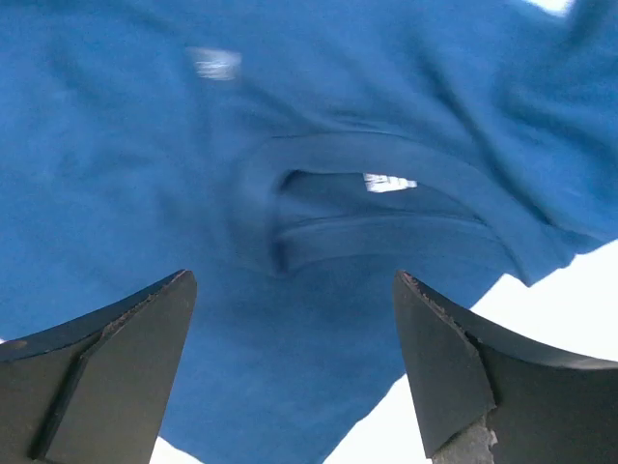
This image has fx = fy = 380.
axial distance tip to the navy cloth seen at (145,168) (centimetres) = 8.4
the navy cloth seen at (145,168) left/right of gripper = left
